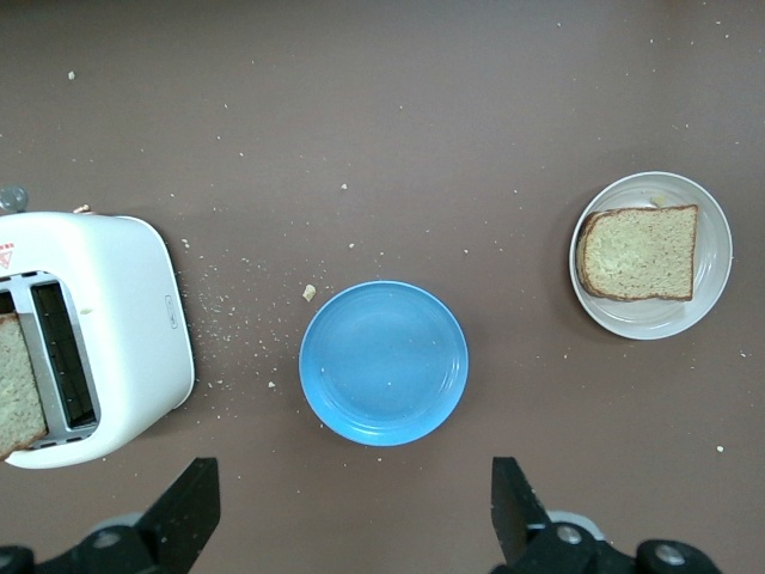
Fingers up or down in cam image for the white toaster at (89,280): up
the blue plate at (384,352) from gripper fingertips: 15.5 inches
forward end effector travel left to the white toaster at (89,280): 8.9 inches
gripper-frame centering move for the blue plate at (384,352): 0.3 inches to the right; 1.7 inches down
